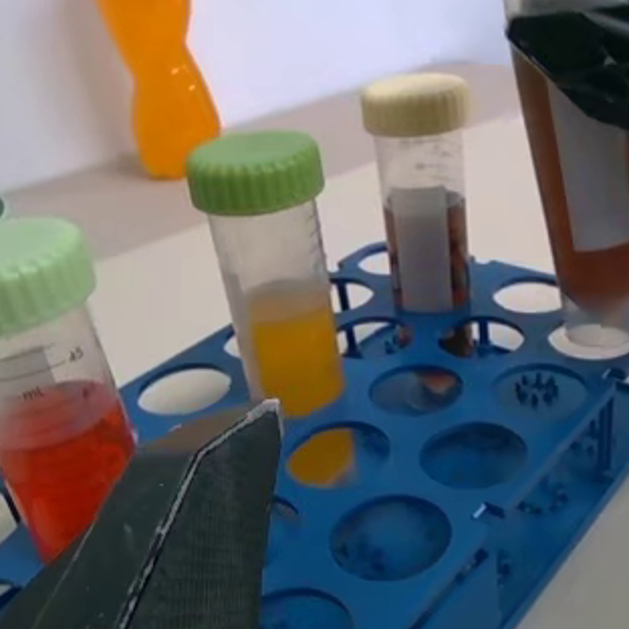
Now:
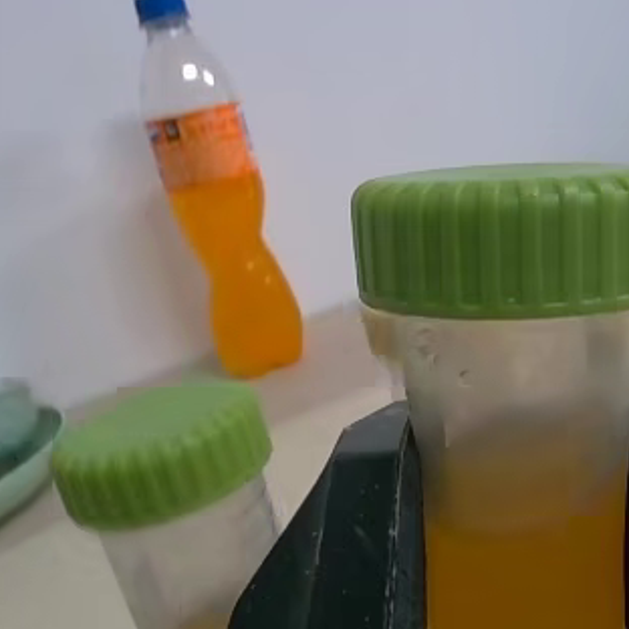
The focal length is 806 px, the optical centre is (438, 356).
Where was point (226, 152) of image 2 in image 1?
out of view
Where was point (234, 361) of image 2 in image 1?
[157, 162]
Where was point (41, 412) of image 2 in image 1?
out of view
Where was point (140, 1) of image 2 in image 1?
out of view
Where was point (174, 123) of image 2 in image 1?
out of view
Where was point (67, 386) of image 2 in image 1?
out of view
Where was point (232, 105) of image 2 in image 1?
out of view
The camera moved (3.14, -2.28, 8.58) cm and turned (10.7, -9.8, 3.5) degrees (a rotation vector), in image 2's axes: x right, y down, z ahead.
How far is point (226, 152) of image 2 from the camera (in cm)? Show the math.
Same point in image 1: out of view, so can't triangulate
Estimated depth ≈ 50.4 cm
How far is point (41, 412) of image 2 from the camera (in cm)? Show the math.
Same point in image 1: out of view, so can't triangulate
Estimated depth ≈ 46.8 cm
